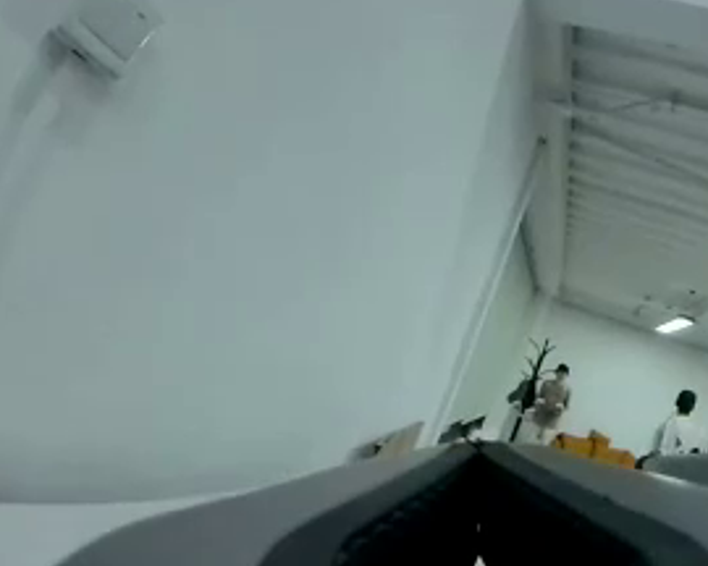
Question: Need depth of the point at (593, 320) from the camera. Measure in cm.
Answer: 505.3 cm or so.

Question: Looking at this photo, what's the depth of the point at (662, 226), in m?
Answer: I'd say 2.594 m.

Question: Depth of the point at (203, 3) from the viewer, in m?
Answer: Roughly 0.441 m.

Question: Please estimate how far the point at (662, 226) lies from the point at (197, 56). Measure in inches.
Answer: Roughly 136.4 in in a straight line.

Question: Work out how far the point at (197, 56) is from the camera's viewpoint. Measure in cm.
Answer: Around 47.0 cm.

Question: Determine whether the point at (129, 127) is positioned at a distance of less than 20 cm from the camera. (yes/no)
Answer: no

